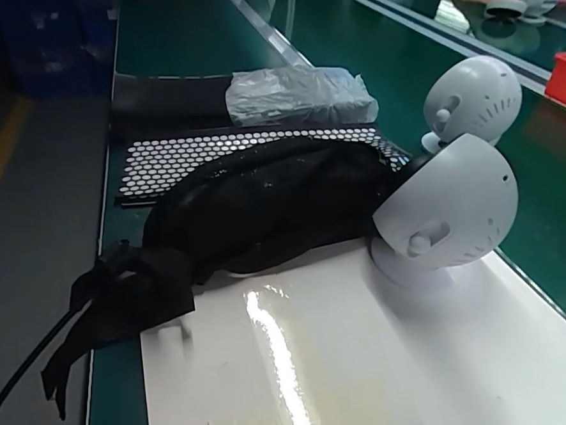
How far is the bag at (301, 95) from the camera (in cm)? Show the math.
Edges: (225, 103), (377, 101)
Physical size ≈ 23.4 cm
Size in pixels = √((377 − 225)² + (103 − 101)²) = 152 px
Focal length ≈ 380 px
Distance from the camera = focal length × physical size ÷ size in pixels = 380 × 23.4 ÷ 152 = 58.5 cm
